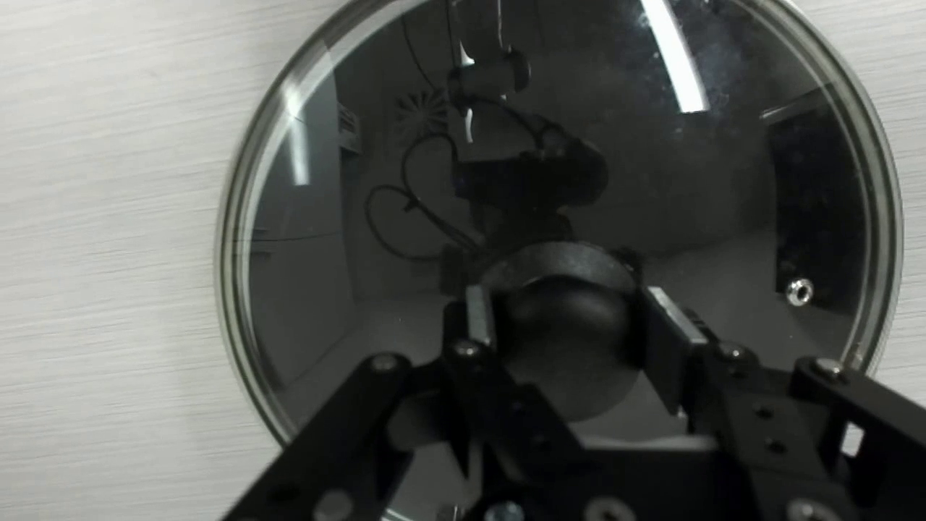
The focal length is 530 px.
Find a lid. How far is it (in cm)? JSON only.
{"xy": [651, 129], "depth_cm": 20.5}
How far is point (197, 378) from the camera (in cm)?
35.1
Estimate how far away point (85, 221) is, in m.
0.331
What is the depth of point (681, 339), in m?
0.135
